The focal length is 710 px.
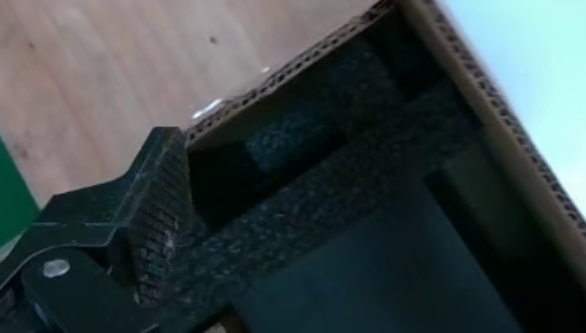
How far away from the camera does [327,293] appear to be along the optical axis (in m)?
0.506

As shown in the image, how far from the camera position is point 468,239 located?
0.511 m

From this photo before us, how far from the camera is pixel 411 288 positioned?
495 millimetres

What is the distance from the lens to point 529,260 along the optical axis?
510 mm
